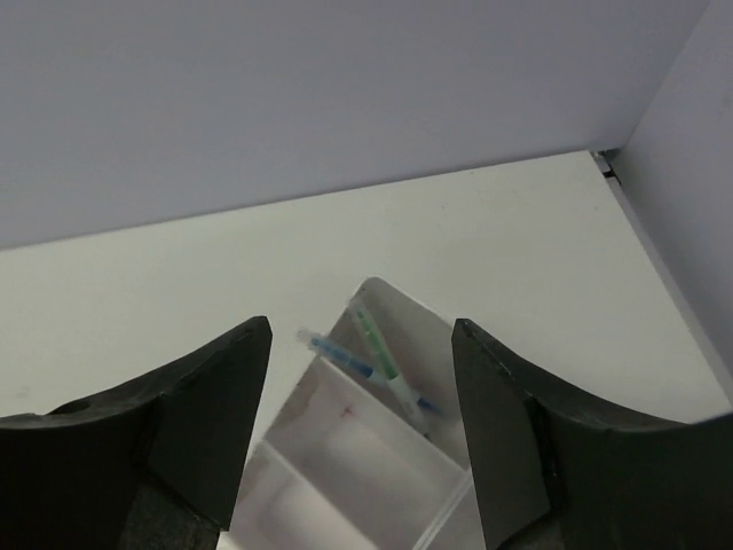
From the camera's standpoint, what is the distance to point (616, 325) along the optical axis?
0.35 m

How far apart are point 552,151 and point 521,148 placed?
0.121 ft

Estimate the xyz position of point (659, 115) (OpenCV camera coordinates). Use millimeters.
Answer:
(249, -138, 392)

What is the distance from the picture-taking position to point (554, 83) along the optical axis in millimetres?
363

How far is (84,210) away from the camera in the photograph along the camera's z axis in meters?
0.39

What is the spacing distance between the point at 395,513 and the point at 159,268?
0.927ft

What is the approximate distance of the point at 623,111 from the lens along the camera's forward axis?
40.6 centimetres

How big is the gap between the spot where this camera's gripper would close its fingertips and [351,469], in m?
0.20

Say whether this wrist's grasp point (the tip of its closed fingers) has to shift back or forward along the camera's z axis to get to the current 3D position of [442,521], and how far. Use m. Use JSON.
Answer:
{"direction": "forward", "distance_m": 0.049}

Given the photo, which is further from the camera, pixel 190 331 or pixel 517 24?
pixel 190 331

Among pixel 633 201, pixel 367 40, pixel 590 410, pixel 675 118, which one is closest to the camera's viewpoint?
pixel 590 410

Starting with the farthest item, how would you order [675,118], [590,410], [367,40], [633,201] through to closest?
[633,201] > [675,118] > [367,40] > [590,410]

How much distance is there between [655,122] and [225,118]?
0.37 metres

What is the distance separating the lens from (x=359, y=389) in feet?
0.73

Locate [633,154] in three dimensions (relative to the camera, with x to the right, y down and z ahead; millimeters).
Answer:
(251, -115, 435)

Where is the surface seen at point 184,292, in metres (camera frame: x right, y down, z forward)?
(-0.165, 0.018, 0.385)

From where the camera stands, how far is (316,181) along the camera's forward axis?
0.41 m

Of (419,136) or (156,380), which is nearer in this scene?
(156,380)

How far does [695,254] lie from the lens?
0.38 meters

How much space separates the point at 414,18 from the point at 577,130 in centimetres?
21.0

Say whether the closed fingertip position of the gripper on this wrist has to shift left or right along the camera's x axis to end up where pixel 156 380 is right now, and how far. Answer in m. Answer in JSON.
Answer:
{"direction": "left", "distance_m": 0.039}

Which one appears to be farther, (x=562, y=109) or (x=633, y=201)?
(x=633, y=201)

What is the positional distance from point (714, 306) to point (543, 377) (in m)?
0.37

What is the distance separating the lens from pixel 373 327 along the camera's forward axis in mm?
242

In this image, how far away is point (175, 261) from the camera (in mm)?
402

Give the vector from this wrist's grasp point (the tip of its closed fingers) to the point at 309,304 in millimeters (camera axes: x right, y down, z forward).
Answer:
(-50, 8, 226)
